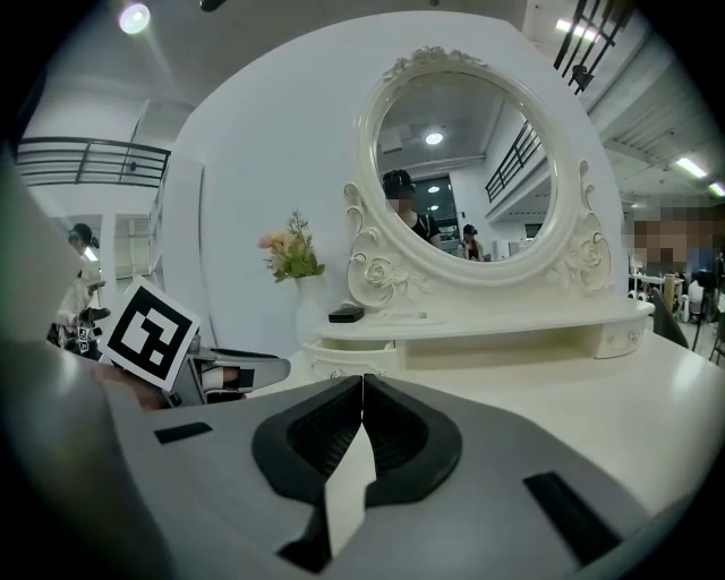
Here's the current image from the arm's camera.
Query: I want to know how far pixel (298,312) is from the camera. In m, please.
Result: Approx. 0.432 m
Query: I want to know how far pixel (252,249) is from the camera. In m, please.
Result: Approx. 0.604 m
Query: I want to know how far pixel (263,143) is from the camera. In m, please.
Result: Approx. 0.518 m
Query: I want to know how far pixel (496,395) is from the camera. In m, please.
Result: Approx. 0.182 m
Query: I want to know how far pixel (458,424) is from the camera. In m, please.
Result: Approx. 0.050 m
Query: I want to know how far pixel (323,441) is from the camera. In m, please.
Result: Approx. 0.064 m
